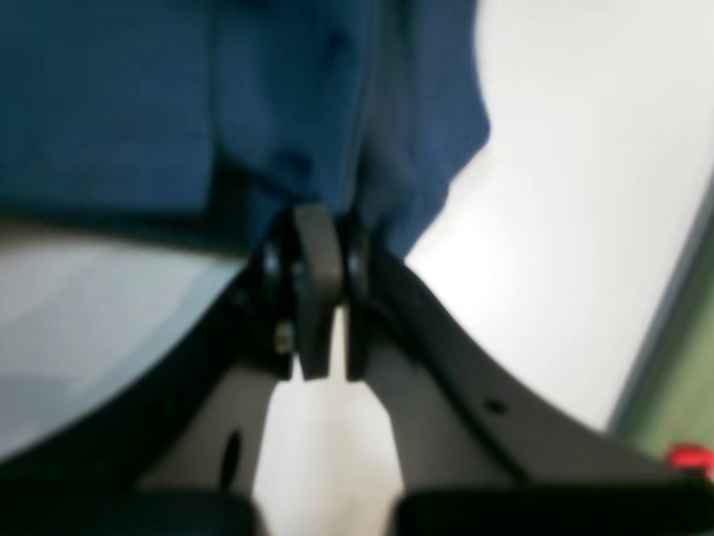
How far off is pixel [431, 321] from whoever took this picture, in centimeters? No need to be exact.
Approximately 8 centimeters.
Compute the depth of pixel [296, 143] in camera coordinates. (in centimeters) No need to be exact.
Pixel [296, 143] sits about 11 centimeters away.
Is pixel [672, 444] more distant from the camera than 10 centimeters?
yes
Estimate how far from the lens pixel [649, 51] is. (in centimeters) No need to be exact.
I'd say 14 centimeters.
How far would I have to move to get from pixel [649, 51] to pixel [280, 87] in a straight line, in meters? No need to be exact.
Estimated: 0.12 meters.
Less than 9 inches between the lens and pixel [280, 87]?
yes
